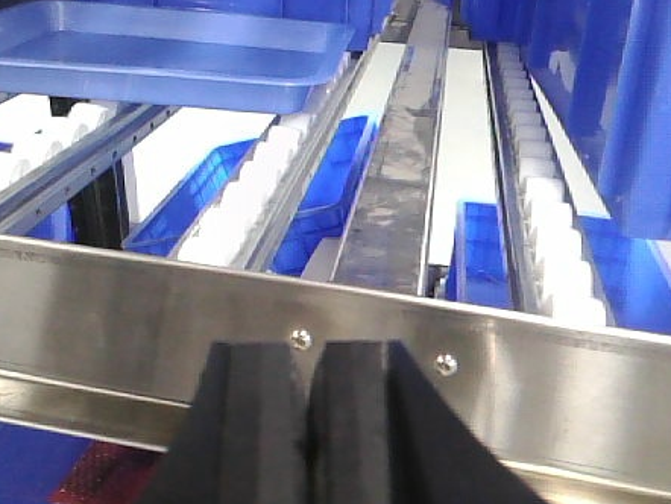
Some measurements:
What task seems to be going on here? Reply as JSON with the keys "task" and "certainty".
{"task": "handling bins or trays at a roller rack", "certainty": "low"}
For this image, determine the depth of the point at (25, 371). (Unit: inches) Digits only.
12.8
How far away does the steel lip located at (547, 380) sit from the point where this was shot? (Unit: inches) Digits only.
11.2
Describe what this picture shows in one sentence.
A dark gripper points towards a metal rack with rows of white rollers, with blue plastic containers on and beneath it.
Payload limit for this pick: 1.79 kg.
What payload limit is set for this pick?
1.79 kg
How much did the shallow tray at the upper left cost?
I can't tell its price from a photo.
